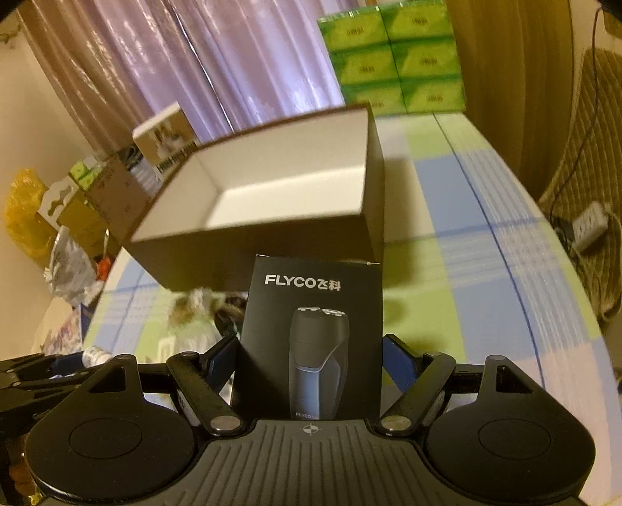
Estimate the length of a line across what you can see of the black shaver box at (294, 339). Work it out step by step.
Actual size ≈ 6.2 cm
Endpoints: (241, 336), (381, 344)
Size in the image = √((381 − 241)² + (344 − 336)²) = 140 px
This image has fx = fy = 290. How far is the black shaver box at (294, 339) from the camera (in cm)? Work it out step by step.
Distance from the camera = focal length × actual size ÷ size in the image = 290 × 6.2 ÷ 140 = 12.8 cm
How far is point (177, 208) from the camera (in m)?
0.467
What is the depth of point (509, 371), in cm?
7.1
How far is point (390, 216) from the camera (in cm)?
38.8
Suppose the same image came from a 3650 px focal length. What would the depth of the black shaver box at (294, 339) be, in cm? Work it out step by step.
Distance from the camera = focal length × actual size ÷ size in the image = 3650 × 6.2 ÷ 140 = 161.6 cm
